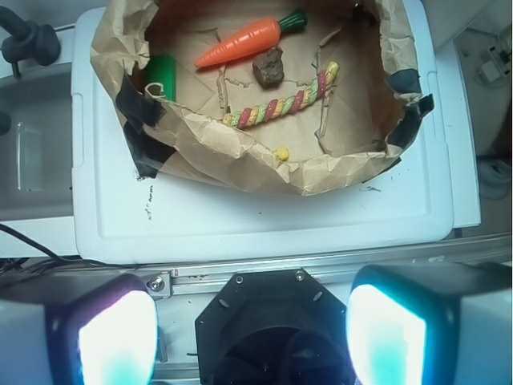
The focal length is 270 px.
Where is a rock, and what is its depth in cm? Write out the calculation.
Location: (268, 64)
Edge pixels: (267, 52), (269, 86)
Span in pixels = sqrt((269 - 267)**2 + (86 - 52)**2) = 34 px
Physical span ~ 3.6 cm
Depth = focal length * physical span / span in pixels = 270 * 3.6 / 34 = 28.6 cm
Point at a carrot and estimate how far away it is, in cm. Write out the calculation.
Location: (259, 36)
Edge pixels: (198, 67), (304, 14)
Span in pixels = sqrt((304 - 198)**2 + (67 - 14)**2) = 119 px
Physical span ~ 13.0 cm
Depth = focal length * physical span / span in pixels = 270 * 13.0 / 119 = 29.5 cm
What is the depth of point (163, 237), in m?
0.313
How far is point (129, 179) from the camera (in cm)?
31.7
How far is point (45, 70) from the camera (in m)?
0.331
